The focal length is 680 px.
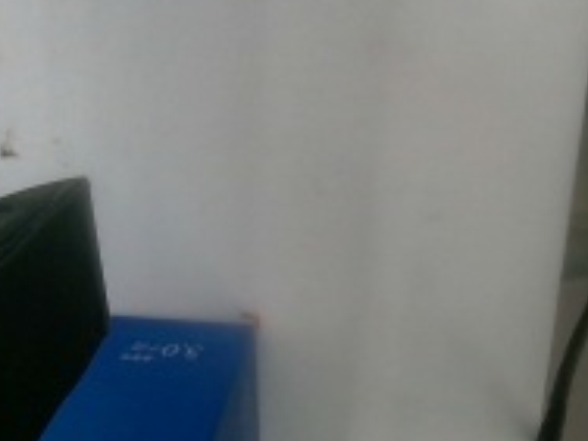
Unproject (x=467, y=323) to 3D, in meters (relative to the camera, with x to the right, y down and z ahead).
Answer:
(0.084, 0.050, 0.324)

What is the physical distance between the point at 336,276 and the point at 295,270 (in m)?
0.02

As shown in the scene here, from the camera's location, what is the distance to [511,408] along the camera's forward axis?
13.29 inches

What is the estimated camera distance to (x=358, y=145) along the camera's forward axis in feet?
0.98

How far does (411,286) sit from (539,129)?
0.09 metres

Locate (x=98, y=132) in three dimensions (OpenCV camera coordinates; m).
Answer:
(-0.087, -0.040, 0.313)

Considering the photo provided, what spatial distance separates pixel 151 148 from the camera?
313 millimetres

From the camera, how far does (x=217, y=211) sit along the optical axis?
31.9cm

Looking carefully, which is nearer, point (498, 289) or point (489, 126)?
point (489, 126)

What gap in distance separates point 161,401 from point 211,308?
0.208ft

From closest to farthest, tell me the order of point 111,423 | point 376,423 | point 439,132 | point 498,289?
point 111,423, point 439,132, point 498,289, point 376,423

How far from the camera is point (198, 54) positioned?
295mm

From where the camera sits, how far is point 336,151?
30.2 centimetres

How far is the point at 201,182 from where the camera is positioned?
315 mm

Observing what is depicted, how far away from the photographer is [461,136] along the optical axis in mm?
292

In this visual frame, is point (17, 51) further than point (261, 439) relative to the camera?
No

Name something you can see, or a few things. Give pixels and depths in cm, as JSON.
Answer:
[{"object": "white paper sheet", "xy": [329, 117], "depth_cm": 29.7}]

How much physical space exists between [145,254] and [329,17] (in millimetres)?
141
